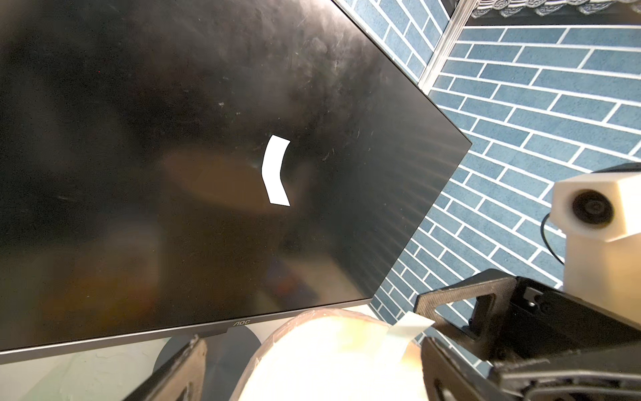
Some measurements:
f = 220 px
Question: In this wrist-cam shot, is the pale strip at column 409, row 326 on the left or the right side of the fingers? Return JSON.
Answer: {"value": "right"}

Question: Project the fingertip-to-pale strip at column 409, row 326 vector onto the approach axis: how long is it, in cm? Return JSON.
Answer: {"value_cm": 3.7}

